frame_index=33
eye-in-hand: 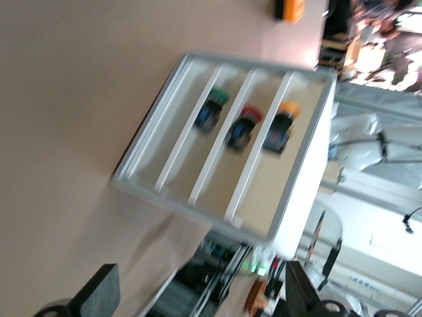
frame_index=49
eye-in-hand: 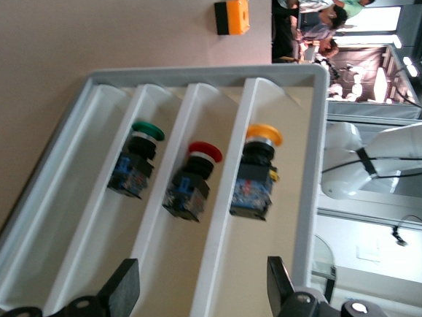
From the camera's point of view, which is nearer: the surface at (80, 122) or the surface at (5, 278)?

the surface at (5, 278)

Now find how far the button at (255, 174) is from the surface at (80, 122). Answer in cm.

~21.7 cm

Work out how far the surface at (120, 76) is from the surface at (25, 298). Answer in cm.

~25.1 cm

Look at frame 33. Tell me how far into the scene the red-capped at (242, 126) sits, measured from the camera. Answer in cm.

~46.7 cm

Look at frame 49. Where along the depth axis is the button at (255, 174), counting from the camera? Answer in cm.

~23.6 cm

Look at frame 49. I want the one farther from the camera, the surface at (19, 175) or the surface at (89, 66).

the surface at (89, 66)

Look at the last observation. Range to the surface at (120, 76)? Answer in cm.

~33.9 cm

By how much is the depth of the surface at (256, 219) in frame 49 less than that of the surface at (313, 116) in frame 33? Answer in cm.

16.9 cm

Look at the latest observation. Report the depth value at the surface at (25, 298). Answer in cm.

~27.7 cm

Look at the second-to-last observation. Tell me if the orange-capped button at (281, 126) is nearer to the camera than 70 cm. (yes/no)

yes

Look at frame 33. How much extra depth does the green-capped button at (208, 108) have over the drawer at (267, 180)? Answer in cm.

~7.9 cm

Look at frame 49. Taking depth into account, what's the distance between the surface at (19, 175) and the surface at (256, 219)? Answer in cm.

~24.4 cm

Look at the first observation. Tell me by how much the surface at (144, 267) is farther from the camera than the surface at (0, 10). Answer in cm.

~37.9 cm

